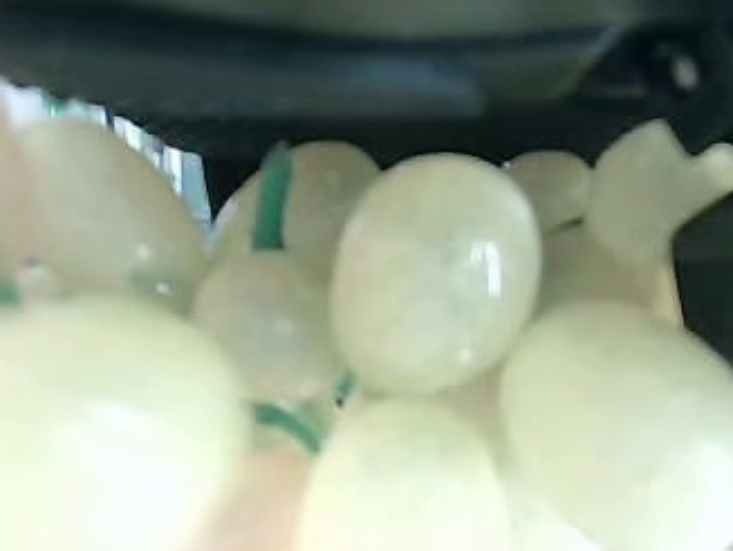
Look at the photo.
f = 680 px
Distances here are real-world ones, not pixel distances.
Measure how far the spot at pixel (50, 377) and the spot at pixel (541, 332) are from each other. 5 centimetres
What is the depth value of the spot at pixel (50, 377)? 6 centimetres
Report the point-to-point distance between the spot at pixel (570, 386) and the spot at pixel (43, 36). 6 centimetres
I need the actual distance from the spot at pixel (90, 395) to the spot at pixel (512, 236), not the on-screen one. 4 centimetres
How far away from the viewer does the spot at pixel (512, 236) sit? 7 centimetres
